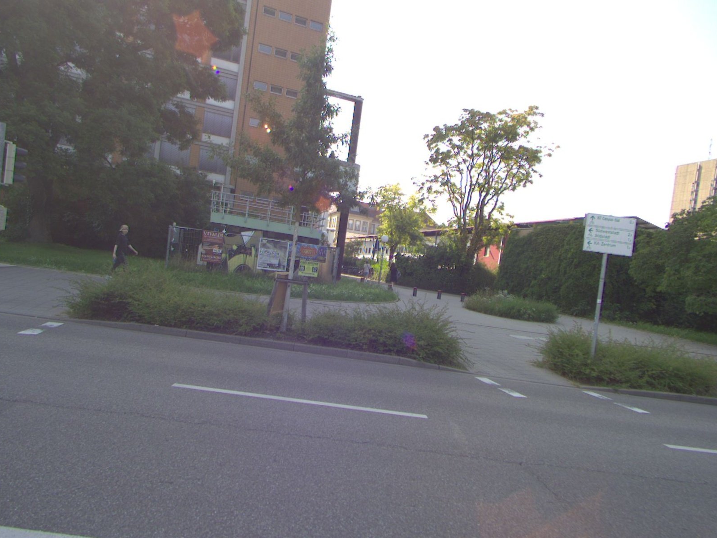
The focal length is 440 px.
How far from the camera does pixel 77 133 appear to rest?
17.4 metres

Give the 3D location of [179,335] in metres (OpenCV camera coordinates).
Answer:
(-3.30, 1.17, 8.06)

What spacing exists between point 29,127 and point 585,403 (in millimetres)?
18292

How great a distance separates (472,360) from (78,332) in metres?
7.64

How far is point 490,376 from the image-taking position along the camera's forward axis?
851 cm

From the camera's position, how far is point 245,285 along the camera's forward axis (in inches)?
617

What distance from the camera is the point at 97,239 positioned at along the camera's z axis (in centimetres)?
2947

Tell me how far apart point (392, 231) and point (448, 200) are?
270 inches

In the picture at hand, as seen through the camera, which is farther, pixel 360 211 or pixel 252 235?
pixel 252 235

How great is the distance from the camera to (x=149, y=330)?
26.4 ft

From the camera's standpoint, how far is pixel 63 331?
7144 millimetres

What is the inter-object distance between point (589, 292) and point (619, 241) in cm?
2024

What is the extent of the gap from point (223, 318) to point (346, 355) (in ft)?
8.04

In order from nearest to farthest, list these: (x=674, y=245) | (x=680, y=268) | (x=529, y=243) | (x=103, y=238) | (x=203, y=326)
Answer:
(x=203, y=326) < (x=680, y=268) < (x=674, y=245) < (x=103, y=238) < (x=529, y=243)

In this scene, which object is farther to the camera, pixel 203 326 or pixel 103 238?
pixel 103 238

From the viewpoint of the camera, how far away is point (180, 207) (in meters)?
25.1

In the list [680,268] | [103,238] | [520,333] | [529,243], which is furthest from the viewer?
[529,243]

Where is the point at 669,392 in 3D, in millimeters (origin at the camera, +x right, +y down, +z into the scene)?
(6234, 2392, 8970)

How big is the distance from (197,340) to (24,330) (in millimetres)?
2624

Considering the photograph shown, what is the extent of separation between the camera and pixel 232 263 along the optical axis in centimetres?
1867

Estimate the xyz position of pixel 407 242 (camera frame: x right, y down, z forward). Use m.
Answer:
(5.58, -2.96, 51.16)

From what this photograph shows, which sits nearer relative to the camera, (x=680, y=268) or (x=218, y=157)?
(x=218, y=157)

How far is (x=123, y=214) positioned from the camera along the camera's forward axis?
2338cm
